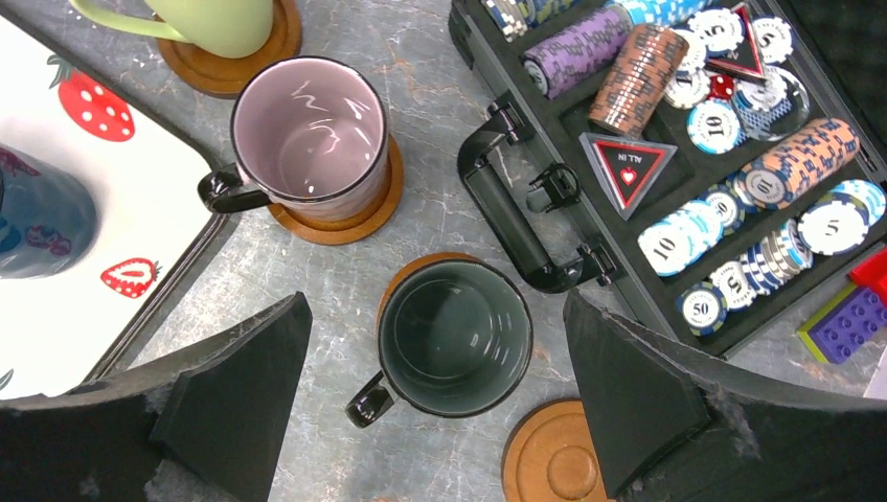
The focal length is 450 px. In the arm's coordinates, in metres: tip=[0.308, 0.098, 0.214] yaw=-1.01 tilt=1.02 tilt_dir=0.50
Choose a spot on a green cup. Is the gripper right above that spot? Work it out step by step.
Green cup: at (454, 324)
Where the gripper would land: (415, 308)
Gap right in the image ≈ 0.029 m
Gap up in the image ≈ -0.011 m
Image right, in the arm's axes = (cos(yaw), sin(yaw)) = (cos(-1.01), sin(-1.01)) = (0.532, -0.847)
Image up, in the arm's axes = (-sin(yaw), cos(yaw)) = (0.847, 0.532)
Move = gap right × image right + gap up × image up = 0.029 × (0.532, -0.847) + (-0.011) × (0.847, 0.532) = (0.006, -0.030) m
Target = tip + move = (0.308, 0.098) + (0.006, -0.030) = (0.314, 0.068) m
Length of the move = √(0.006² + (-0.030)²) = 0.031 m
Lined up (within 0.02 m)? 0.031 ≥ 0.02, so no
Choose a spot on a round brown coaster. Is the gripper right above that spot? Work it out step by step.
Round brown coaster: at (321, 232)
Where the gripper would land: (415, 308)
Gap right in the image ≈ -0.071 m
Gap up in the image ≈ 0.056 m
Image right, in the arm's axes = (cos(yaw), sin(yaw)) = (cos(-1.01), sin(-1.01)) = (0.532, -0.847)
Image up, in the arm's axes = (-sin(yaw), cos(yaw)) = (0.847, 0.532)
Move = gap right × image right + gap up × image up = -0.071 × (0.532, -0.847) + 0.056 × (0.847, 0.532) = (0.010, 0.090) m
Target = tip + move = (0.308, 0.098) + (0.010, 0.090) = (0.318, 0.188) m
Length of the move = √(0.010² + 0.090²) = 0.091 m
Lined up (within 0.02 m)? 0.091 ≥ 0.02, so no
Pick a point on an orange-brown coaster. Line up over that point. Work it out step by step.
Orange-brown coaster: at (217, 75)
Where the gripper would land: (415, 308)
Gap right in the image ≈ -0.154 m
Gap up in the image ≈ 0.177 m
Image right, in the arm's axes = (cos(yaw), sin(yaw)) = (cos(-1.01), sin(-1.01)) = (0.532, -0.847)
Image up, in the arm's axes = (-sin(yaw), cos(yaw)) = (0.847, 0.532)
Move = gap right × image right + gap up × image up = -0.154 × (0.532, -0.847) + 0.177 × (0.847, 0.532) = (0.068, 0.225) m
Target = tip + move = (0.308, 0.098) + (0.068, 0.225) = (0.376, 0.323) m
Length of the move = √(0.068² + 0.225²) = 0.235 m
Lined up before the move (within 0.02 m)? 0.235 ≥ 0.02, so no
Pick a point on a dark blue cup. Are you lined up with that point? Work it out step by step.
Dark blue cup: at (47, 204)
Where the gripper would land: (415, 308)
Gap right in the image ≈ -0.239 m
Gap up in the image ≈ 0.066 m
Image right, in the arm's axes = (cos(yaw), sin(yaw)) = (cos(-1.01), sin(-1.01)) = (0.532, -0.847)
Image up, in the arm's axes = (-sin(yaw), cos(yaw)) = (0.847, 0.532)
Move = gap right × image right + gap up × image up = -0.239 × (0.532, -0.847) + 0.066 × (0.847, 0.532) = (-0.071, 0.238) m
Target = tip + move = (0.308, 0.098) + (-0.071, 0.238) = (0.237, 0.336) m
Length of the move = √((-0.071)² + 0.238²) = 0.248 m
Lined up (within 0.02 m)? 0.248 ≥ 0.02, so no
